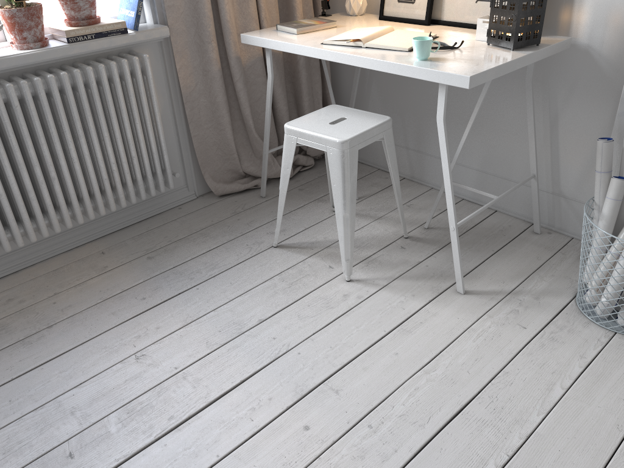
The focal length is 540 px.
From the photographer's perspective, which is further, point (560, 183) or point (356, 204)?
point (356, 204)

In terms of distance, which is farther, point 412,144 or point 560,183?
point 412,144

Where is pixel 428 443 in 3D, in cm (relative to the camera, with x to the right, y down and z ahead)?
(30, 56, 142)

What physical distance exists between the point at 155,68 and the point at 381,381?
5.35 feet

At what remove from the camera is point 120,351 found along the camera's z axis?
1.76 metres

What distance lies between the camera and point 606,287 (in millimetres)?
1714

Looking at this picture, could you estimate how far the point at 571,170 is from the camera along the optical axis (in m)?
2.13

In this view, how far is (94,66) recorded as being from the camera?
6.79ft

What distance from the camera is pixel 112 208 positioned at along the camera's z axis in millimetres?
2285

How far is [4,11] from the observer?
1.85 m

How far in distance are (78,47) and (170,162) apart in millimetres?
683

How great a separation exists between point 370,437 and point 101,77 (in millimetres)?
1616

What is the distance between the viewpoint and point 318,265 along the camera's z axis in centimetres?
213

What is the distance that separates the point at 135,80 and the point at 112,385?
1225 mm

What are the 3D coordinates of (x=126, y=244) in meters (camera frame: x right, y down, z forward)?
(-0.80, 0.05, 2.33)

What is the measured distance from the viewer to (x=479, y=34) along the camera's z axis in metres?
1.91

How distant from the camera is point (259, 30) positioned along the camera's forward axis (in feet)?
7.47

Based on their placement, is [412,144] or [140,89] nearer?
[140,89]

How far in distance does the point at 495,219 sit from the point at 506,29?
34.5 inches

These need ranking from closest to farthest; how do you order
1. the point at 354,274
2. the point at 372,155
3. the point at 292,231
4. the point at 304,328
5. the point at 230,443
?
the point at 230,443 → the point at 304,328 → the point at 354,274 → the point at 292,231 → the point at 372,155

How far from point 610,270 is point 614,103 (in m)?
0.62

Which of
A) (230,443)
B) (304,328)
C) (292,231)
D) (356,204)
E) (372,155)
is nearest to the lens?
(230,443)

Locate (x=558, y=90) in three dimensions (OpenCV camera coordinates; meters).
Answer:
(0.93, -0.54, 2.05)
